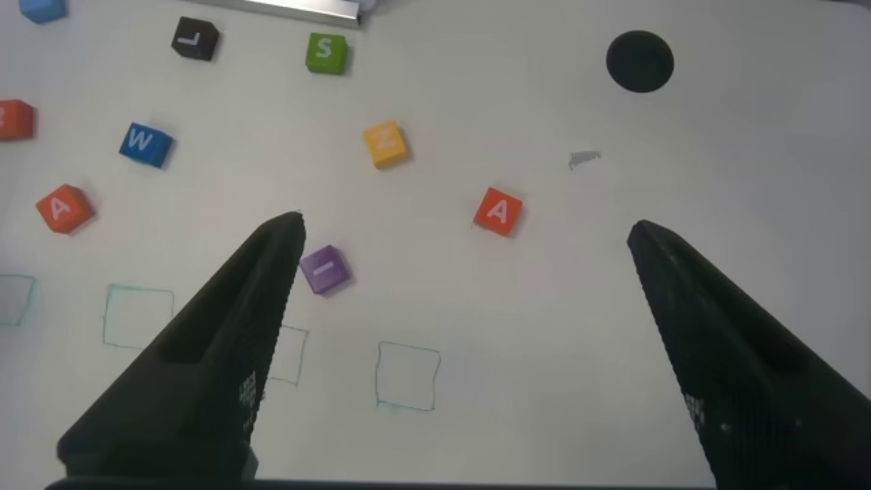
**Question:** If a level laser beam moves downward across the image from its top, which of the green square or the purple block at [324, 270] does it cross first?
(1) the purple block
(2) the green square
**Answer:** (2) the green square

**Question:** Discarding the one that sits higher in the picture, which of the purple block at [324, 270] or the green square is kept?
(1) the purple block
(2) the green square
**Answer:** (1) the purple block

